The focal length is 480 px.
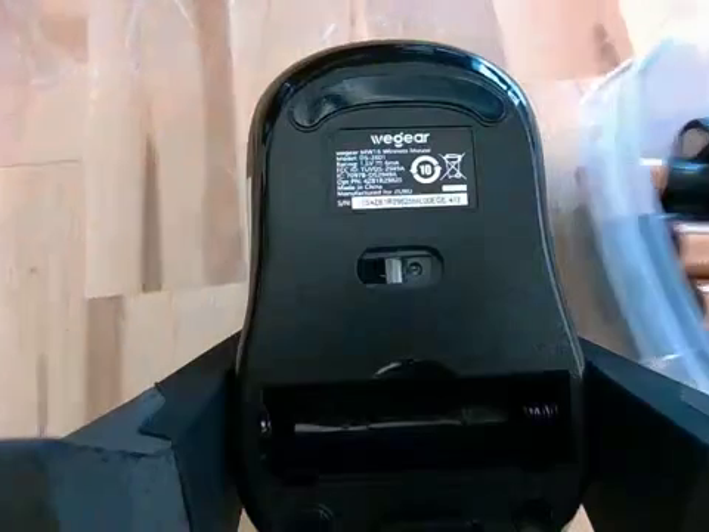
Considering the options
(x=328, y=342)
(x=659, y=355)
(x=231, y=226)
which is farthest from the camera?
(x=231, y=226)

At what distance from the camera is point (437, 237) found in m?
0.080

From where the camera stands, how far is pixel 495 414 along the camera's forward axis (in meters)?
0.076

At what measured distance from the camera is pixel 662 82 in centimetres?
15.1

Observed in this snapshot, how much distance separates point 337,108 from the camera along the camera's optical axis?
83 millimetres

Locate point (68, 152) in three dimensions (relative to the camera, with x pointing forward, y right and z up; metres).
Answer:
(0.139, -0.082, 0.033)

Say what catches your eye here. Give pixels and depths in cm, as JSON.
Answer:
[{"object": "black mouse", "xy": [411, 251], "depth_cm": 8.0}]

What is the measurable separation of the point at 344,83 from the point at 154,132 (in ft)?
0.268

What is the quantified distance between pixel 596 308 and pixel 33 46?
0.185 m

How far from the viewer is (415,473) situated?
75mm

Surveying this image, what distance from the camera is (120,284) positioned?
0.129 metres

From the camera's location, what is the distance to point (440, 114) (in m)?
0.082

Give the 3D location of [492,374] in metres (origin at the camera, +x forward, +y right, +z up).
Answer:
(0.076, 0.022, -0.017)

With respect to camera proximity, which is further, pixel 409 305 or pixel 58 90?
pixel 58 90

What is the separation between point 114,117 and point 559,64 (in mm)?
139

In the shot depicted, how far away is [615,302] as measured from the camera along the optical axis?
0.432ft

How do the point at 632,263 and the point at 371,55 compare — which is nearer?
the point at 371,55

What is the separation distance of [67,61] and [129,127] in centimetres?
3.1
